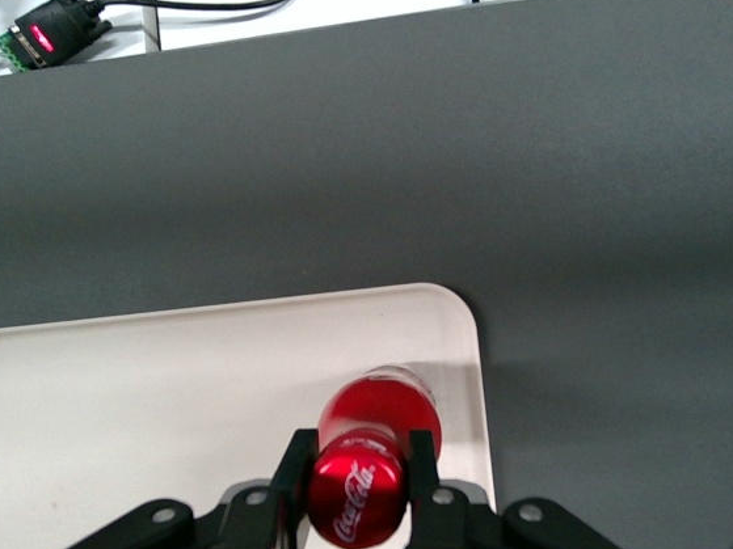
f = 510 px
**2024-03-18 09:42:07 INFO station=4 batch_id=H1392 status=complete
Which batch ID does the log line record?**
The batch ID is H1392.

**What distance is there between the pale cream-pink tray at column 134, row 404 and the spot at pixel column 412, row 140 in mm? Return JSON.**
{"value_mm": 265}

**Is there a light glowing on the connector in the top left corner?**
Yes, a red light is glowing on it.

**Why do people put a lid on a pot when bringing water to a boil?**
A lid keeps heat in, so the water boils sooner.

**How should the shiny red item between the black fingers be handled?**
Grip it gently and avoid squeezing hard.

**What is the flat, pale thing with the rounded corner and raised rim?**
It looks like a cream-coloured tray.

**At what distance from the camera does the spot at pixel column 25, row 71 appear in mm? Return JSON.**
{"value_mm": 383}

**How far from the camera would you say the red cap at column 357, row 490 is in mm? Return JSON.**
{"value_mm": 130}

